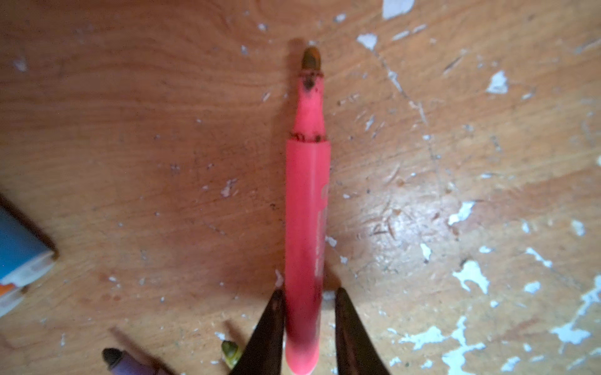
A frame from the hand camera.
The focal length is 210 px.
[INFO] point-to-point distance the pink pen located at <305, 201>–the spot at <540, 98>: 9 cm
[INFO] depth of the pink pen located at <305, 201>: 7 cm
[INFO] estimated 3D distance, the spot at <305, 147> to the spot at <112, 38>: 7 cm
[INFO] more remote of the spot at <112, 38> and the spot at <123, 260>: The spot at <123, 260>
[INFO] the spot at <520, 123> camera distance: 7 cm
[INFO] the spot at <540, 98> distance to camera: 7 cm
